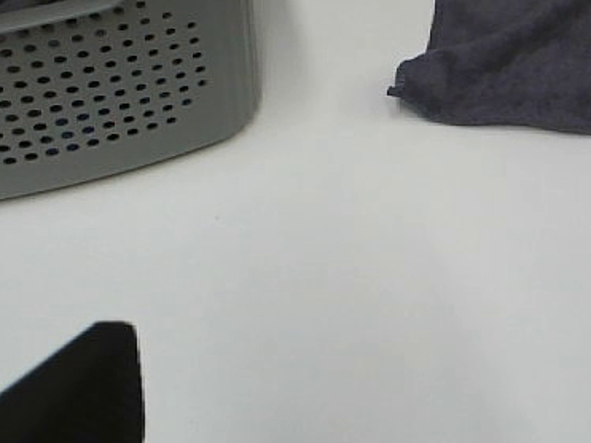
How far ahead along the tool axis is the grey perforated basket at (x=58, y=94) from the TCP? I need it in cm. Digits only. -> 27.0
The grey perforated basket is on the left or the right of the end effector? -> left
